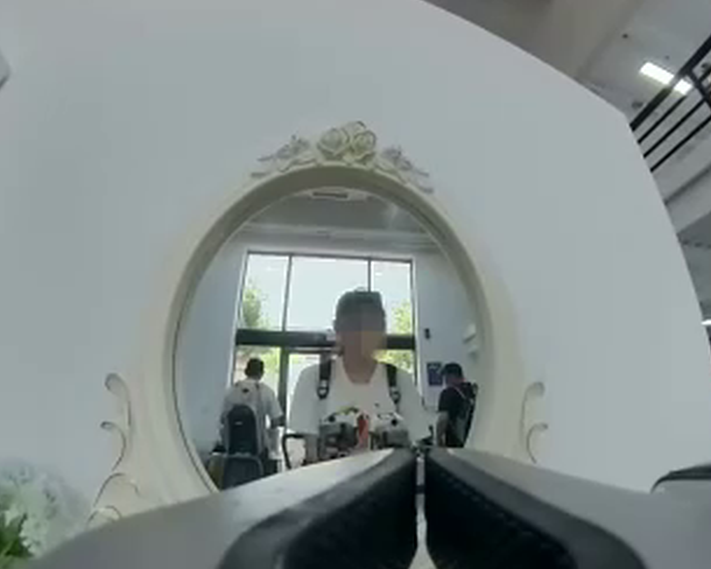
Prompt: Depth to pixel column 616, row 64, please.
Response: 3284 mm

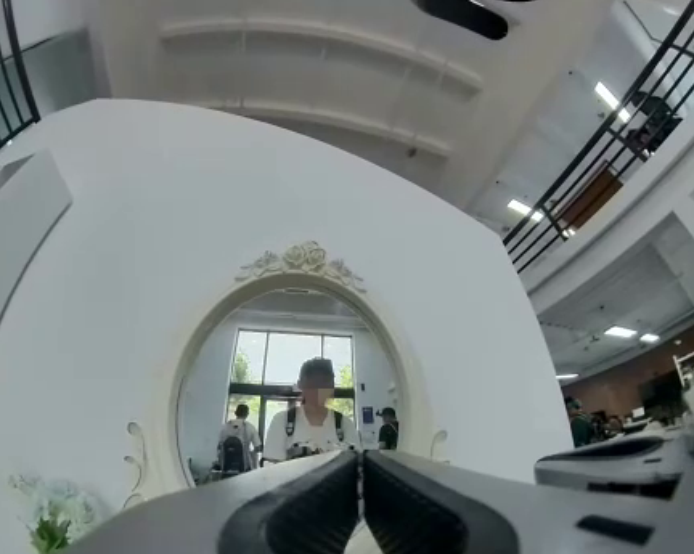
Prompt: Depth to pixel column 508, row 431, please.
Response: 464 mm

